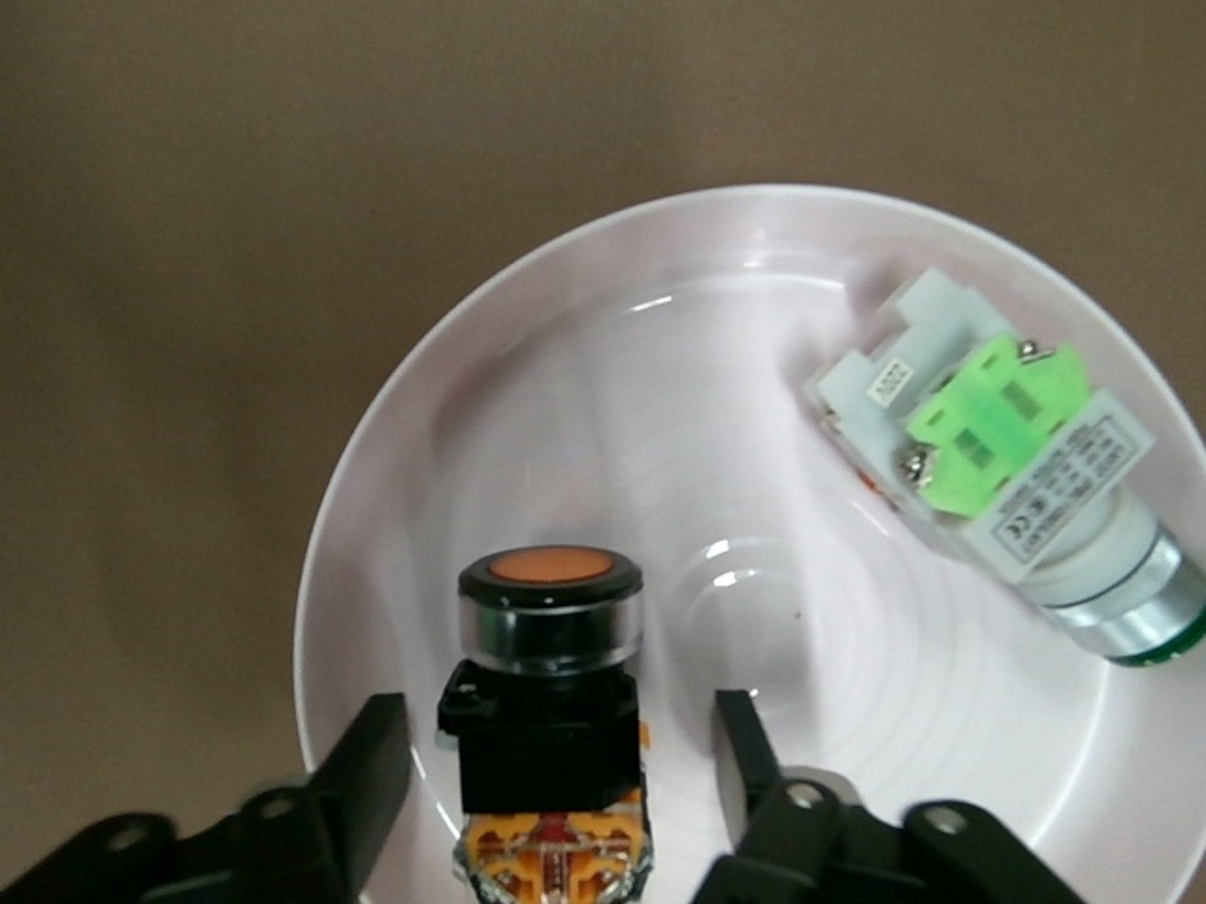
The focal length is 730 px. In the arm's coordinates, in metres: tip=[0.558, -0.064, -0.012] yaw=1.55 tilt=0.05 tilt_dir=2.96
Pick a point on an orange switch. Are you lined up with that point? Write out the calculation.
Orange switch: pixel (549, 724)
Going straight down, the gripper lands at: (559, 720)
Gap right in the image ≈ 0.001 m
Gap up in the image ≈ 0.015 m
Image right, in the arm's axes = (cos(yaw), sin(yaw)) = (cos(1.55), sin(1.55)) = (0.021, 1.000)
Image up, in the arm's axes = (-sin(yaw), cos(yaw)) = (-1.000, 0.021)
Move = gap right · image right + gap up · image up = 0.001 · (0.021, 1.000) + 0.015 · (-1.000, 0.021) = (-0.015, 0.001) m
Target = tip + move = (0.558, -0.064) + (-0.015, 0.001) = (0.543, -0.063) m
Length of the move = √((-0.015)² + 0.001²) = 0.015 m
Lined up (within 0.02 m)? 0.015 < 0.02, so yes
